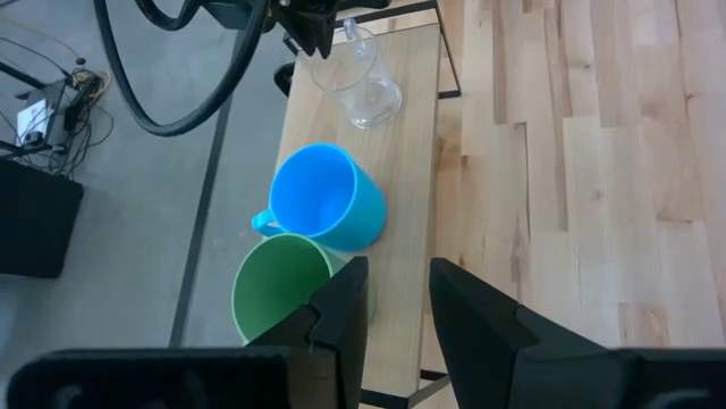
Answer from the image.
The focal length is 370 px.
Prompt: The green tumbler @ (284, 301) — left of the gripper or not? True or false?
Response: true

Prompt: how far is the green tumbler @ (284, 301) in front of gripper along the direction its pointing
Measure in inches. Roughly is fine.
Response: roughly 7 inches

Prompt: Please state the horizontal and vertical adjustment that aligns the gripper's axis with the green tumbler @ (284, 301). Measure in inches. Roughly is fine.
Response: 3 inches to the left / 5 inches down

